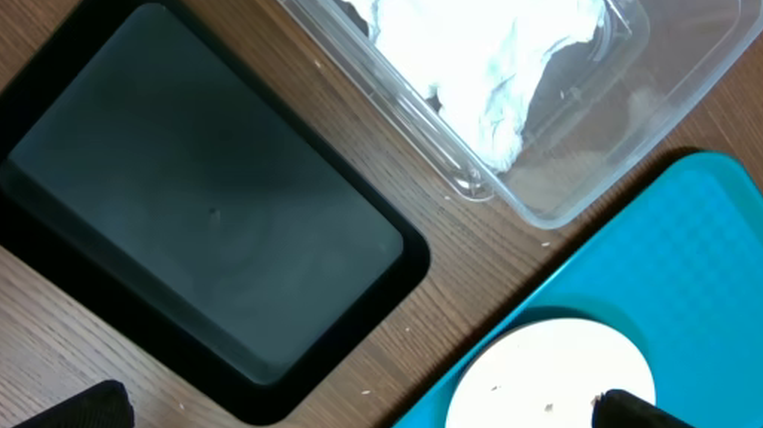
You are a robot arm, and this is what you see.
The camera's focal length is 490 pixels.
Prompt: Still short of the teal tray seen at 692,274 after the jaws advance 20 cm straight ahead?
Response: yes

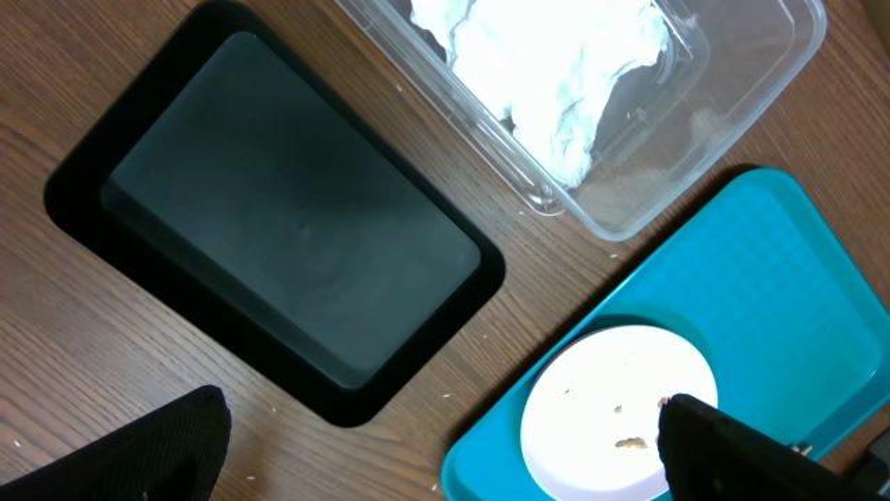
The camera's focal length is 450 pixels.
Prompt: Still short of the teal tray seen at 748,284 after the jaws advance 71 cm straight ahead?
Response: no

